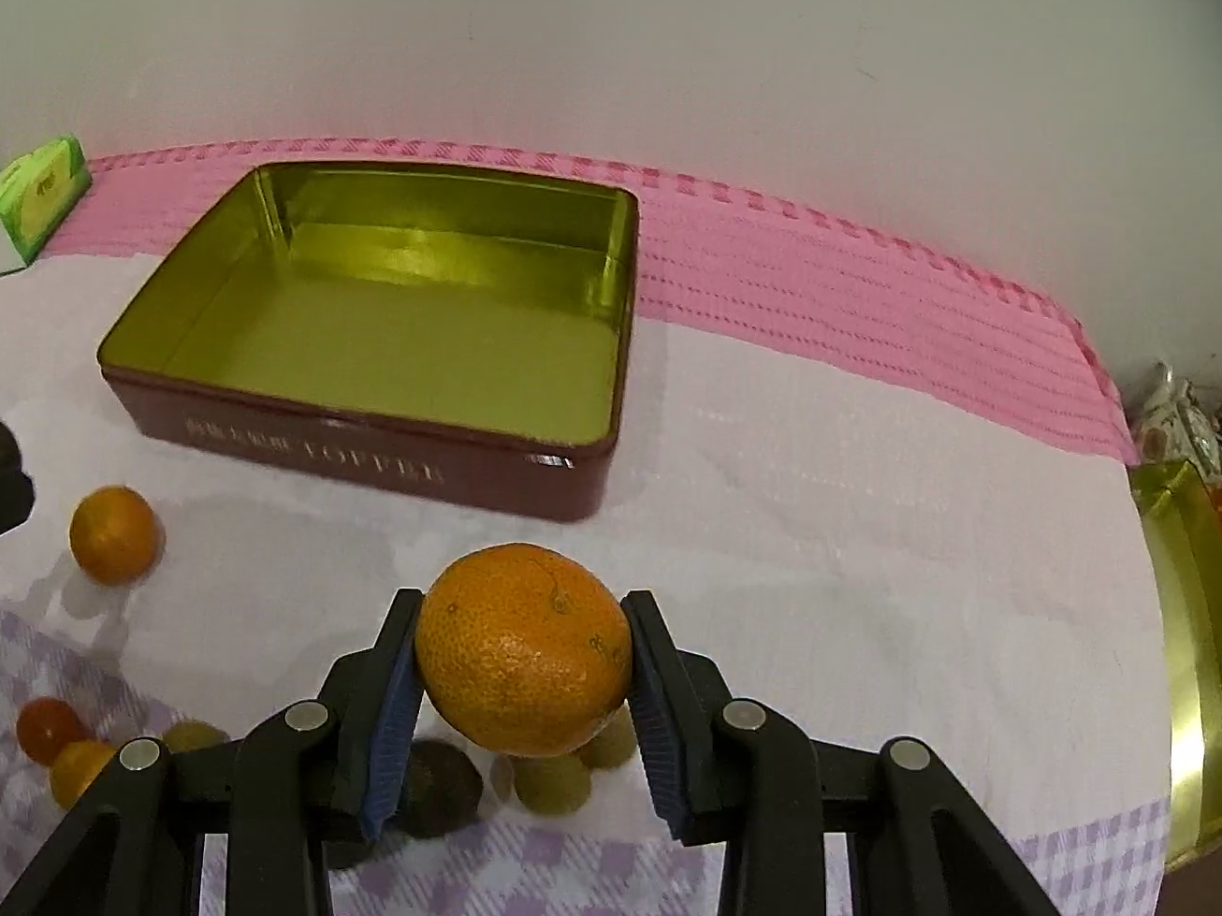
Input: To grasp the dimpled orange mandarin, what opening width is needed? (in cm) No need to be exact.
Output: Around 4 centimeters, I'd say.
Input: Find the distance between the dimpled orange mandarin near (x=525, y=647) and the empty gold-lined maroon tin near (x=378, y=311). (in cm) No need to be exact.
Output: Close to 24 centimeters.
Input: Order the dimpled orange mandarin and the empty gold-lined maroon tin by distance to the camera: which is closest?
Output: Pretty sure it's the dimpled orange mandarin.
